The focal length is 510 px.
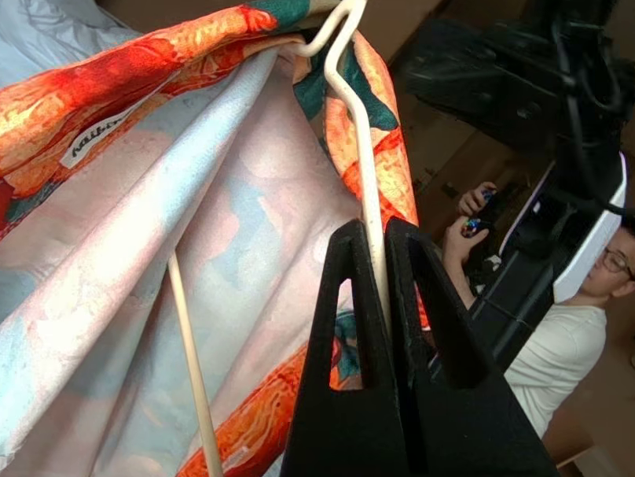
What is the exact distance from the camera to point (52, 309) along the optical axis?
16.7 cm

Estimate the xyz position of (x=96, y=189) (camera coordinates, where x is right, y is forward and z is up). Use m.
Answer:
(-0.078, 0.180, 0.017)

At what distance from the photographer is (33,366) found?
164 millimetres

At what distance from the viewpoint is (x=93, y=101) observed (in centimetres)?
14.9

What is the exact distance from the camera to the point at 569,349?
1.24 metres

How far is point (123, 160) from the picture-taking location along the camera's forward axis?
18.0 centimetres

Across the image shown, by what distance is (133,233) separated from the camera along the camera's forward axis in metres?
0.17

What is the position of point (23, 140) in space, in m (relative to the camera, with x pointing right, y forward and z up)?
(-0.081, 0.142, 0.027)

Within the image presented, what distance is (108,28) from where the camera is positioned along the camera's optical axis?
2.28 metres

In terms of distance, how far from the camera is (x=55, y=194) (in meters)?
0.17

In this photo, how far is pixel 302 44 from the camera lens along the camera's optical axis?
6.85 inches
